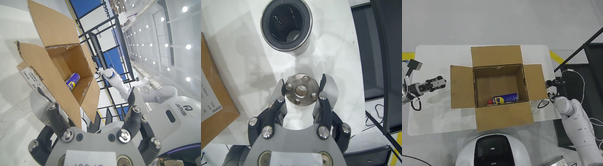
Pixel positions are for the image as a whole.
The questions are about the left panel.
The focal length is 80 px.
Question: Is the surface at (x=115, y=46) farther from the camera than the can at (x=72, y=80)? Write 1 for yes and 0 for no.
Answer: 1

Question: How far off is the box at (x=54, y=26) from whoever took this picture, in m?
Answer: 0.257 metres

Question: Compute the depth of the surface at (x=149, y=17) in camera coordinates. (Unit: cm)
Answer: 368.7 centimetres

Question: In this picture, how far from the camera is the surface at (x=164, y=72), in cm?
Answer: 422.5 centimetres

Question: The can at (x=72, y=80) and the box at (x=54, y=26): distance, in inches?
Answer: 10.4 inches

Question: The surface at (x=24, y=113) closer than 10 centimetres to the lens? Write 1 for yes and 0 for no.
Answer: 0

